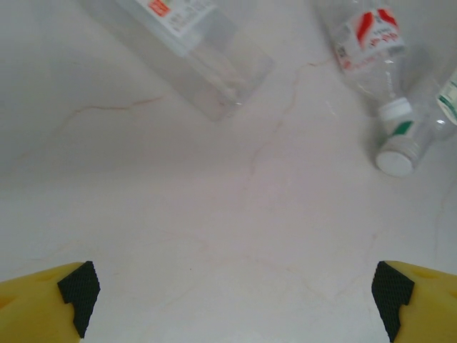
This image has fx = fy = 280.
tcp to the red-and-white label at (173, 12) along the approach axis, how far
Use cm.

17.4

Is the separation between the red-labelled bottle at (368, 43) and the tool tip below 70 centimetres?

yep

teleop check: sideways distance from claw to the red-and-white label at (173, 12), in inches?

left by 1.8

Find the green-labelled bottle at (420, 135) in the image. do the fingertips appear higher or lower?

lower

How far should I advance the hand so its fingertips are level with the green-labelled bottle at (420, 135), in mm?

228

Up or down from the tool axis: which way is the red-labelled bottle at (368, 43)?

up

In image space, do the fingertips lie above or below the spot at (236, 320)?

above

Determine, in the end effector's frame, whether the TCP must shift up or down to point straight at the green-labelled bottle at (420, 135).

down

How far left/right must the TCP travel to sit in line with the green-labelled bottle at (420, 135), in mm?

right by 211

